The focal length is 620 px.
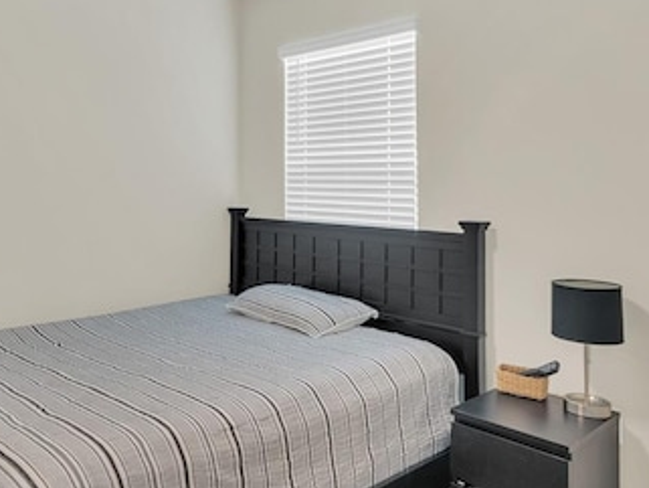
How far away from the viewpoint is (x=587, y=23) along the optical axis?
281 cm

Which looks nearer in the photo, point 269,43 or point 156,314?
point 156,314

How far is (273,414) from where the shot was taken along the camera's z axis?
6.93 ft

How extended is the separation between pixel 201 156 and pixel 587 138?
2.13 m

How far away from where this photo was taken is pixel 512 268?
305 cm

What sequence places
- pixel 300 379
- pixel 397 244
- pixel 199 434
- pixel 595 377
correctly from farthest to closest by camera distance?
1. pixel 397 244
2. pixel 595 377
3. pixel 300 379
4. pixel 199 434

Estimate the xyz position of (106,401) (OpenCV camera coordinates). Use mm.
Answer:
(-731, 530, 1970)

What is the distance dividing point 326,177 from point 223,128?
83 cm

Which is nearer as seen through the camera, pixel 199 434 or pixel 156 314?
pixel 199 434

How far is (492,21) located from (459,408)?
174cm

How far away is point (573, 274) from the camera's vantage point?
2870 mm

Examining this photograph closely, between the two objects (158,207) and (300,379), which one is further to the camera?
(158,207)

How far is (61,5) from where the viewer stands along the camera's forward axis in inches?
121

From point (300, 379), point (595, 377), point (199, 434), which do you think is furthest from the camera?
point (595, 377)

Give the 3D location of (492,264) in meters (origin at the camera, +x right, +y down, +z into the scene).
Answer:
(0.74, 0.09, 3.11)

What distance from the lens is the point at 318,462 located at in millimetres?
2224

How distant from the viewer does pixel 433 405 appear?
2832 millimetres

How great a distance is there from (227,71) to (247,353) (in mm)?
2152

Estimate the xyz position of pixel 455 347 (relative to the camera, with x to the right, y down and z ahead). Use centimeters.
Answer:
(59, 49, 312)

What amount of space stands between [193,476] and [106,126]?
2215 mm

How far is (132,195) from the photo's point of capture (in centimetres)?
349

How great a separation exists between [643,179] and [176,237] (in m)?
2.38

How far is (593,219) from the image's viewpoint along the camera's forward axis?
111 inches
